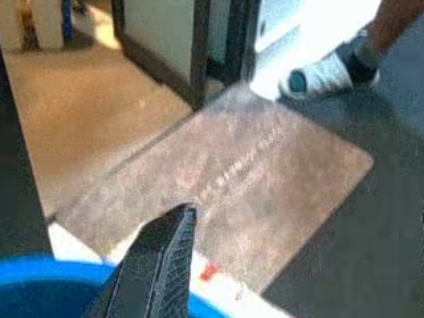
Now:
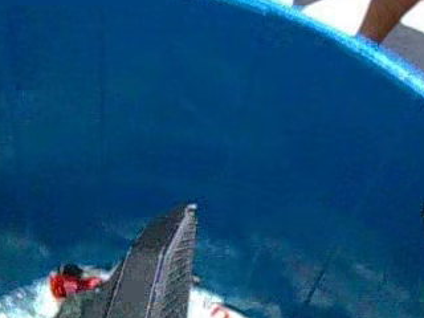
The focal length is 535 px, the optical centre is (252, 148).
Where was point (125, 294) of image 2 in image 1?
on the gripper
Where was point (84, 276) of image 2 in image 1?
out of view
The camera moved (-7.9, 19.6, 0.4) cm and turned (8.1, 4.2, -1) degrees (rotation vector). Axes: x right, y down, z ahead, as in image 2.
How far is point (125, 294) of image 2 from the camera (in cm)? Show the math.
Same point in image 1: it moves with the camera, so can't triangulate
Estimated depth ≈ 8.0 cm
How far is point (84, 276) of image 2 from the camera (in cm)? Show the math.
Same point in image 1: out of view, so can't triangulate
Estimated depth ≈ 36.0 cm
